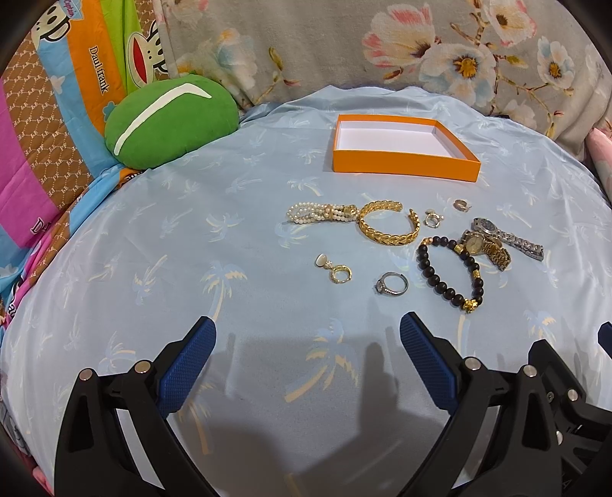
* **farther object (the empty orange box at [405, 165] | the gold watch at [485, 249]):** the empty orange box
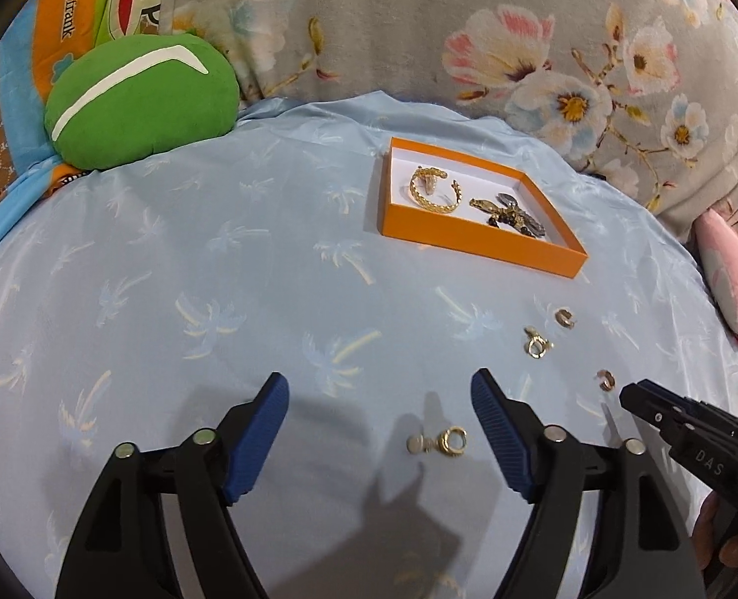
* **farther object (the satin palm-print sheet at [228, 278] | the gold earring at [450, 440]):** the satin palm-print sheet
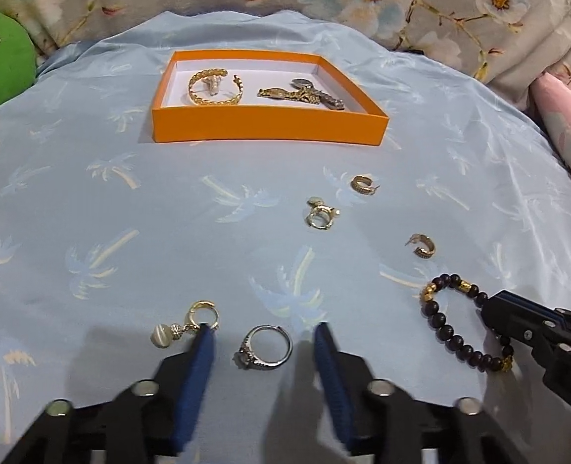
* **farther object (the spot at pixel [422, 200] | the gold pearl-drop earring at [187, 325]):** the spot at pixel [422, 200]
